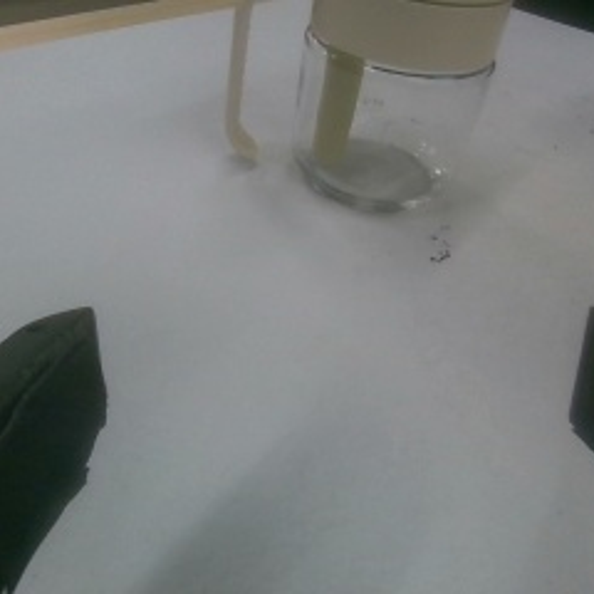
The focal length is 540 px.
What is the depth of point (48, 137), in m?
0.273
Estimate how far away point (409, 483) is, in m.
0.157
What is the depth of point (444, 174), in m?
0.254
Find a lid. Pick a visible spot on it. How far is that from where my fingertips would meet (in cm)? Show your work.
Where the fingertips would meet: at (331, 327), depth ≈ 11.2 cm
Lid: at (421, 35), depth ≈ 19.5 cm
Forward = object depth - fingertip depth = 19.5 - 11.2 = 8.3 cm
Right of the fingertips ≈ 4.1 cm
Down from the fingertips ≈ -10.2 cm
Straight-line distance = √(forward² + right² + down²) = √(8.3² + 4.1² + (-10.2)²) = 13.8 cm
